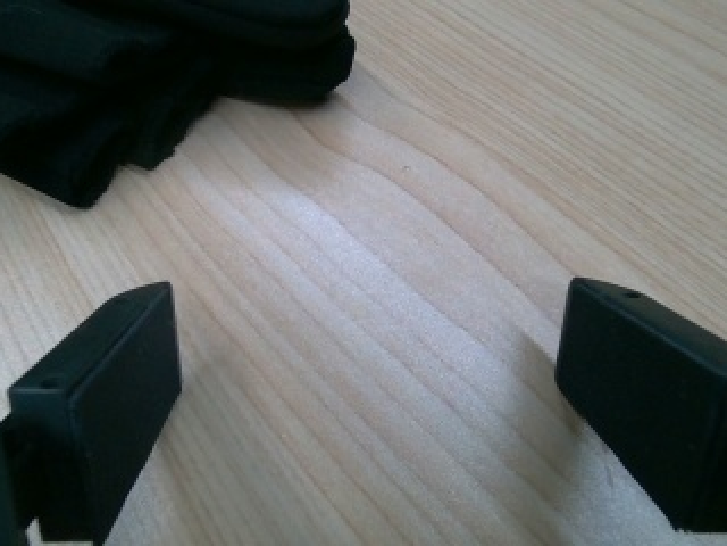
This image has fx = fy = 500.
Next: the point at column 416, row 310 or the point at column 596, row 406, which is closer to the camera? the point at column 596, row 406
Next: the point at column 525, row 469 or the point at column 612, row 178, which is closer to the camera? the point at column 525, row 469
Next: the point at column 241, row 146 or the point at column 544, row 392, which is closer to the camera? the point at column 544, row 392
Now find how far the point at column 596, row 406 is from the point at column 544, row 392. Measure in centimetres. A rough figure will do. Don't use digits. two centimetres
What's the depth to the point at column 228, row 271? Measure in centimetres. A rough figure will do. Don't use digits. eleven centimetres
